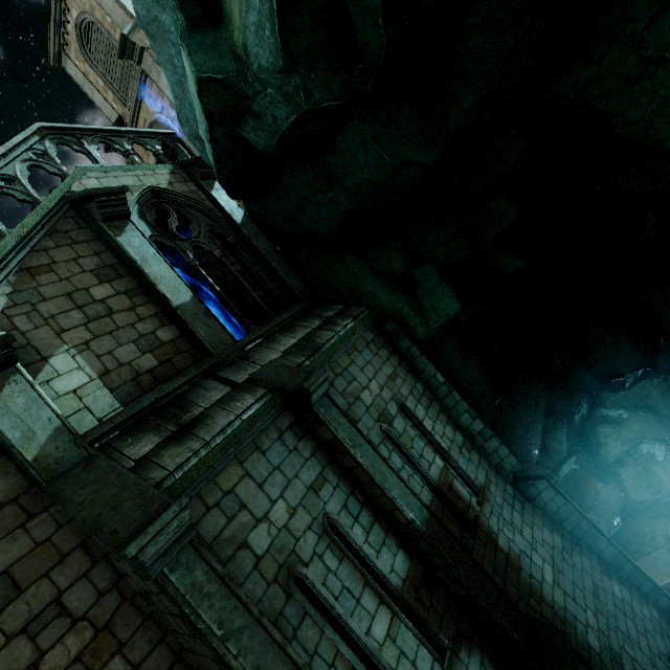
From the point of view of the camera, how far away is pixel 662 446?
13.9 m

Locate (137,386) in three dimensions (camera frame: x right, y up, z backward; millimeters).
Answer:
(-3500, -919, -5941)

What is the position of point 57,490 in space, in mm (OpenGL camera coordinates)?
(-3494, -1954, -4211)

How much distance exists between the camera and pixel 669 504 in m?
13.7

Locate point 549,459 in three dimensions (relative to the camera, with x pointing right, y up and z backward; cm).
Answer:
(967, -560, -1513)

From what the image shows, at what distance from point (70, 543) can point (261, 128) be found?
669 centimetres

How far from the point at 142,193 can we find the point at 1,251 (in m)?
3.36

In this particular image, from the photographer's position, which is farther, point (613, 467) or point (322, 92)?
point (613, 467)

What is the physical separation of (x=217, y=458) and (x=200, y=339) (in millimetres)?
2641

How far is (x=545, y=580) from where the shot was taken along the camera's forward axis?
776cm

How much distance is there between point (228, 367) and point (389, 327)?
4.64 metres

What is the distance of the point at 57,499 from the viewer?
4109 millimetres

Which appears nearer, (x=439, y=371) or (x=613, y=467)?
(x=439, y=371)

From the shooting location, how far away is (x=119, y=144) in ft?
28.2

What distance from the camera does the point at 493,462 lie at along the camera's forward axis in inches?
361

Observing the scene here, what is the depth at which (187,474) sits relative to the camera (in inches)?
181

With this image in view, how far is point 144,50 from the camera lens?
13.0 meters

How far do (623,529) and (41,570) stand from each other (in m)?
19.5

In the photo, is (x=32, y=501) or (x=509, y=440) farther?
(x=509, y=440)

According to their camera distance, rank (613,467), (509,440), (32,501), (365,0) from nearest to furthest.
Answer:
(365,0), (32,501), (509,440), (613,467)

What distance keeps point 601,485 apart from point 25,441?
1864 centimetres

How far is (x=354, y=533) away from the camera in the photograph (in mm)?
5773

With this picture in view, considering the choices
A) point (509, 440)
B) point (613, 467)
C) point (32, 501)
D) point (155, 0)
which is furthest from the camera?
point (613, 467)
